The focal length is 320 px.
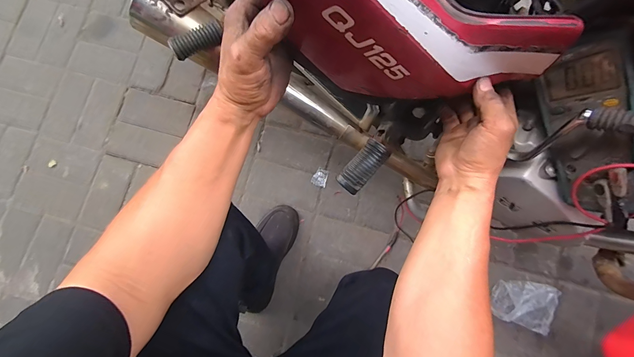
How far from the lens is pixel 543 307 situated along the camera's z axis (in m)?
0.731

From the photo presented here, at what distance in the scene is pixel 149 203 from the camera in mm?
296

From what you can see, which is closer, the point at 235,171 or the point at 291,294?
the point at 235,171

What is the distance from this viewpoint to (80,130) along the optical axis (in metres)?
0.876

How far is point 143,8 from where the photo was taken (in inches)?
19.44

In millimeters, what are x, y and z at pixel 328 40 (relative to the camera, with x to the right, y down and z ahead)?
(23, -277, 645)

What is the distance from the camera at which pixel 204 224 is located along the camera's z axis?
322 mm

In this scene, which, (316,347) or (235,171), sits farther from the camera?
(316,347)

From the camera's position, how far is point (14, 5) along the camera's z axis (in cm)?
94.9

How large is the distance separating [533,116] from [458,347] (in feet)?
0.951

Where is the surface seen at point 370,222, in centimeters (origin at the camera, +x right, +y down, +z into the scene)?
(13.5, 11.0, 81.2)

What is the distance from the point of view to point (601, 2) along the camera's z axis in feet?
0.926

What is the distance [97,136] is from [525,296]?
114.7 centimetres

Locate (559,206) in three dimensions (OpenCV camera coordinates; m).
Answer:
(0.300, 0.035, 0.393)

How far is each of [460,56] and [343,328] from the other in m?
0.447

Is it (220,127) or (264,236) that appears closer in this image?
(220,127)

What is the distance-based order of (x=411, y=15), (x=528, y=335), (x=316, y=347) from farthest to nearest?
1. (x=528, y=335)
2. (x=316, y=347)
3. (x=411, y=15)

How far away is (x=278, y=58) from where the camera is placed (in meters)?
0.330

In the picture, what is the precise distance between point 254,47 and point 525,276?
0.818 meters

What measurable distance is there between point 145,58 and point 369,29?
2.885 ft

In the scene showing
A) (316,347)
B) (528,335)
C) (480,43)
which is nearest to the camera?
(480,43)

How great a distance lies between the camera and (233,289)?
433 mm

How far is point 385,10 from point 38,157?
100.4 cm
